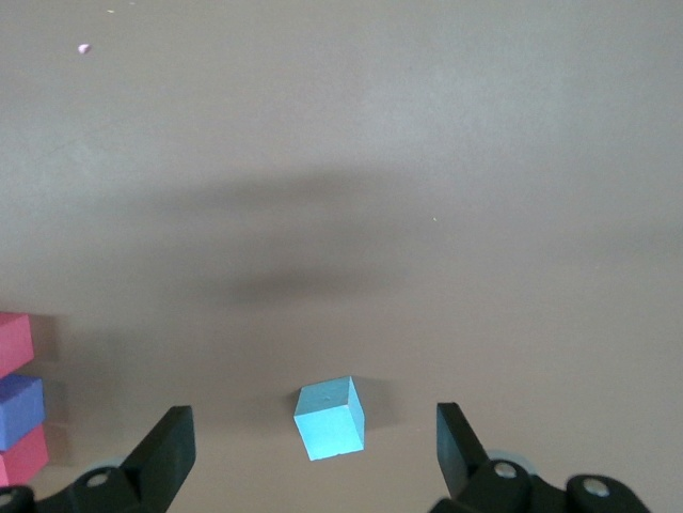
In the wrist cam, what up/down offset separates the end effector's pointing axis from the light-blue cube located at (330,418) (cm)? Estimate: 14.0 cm down.
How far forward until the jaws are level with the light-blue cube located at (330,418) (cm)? 25.7 cm ahead.
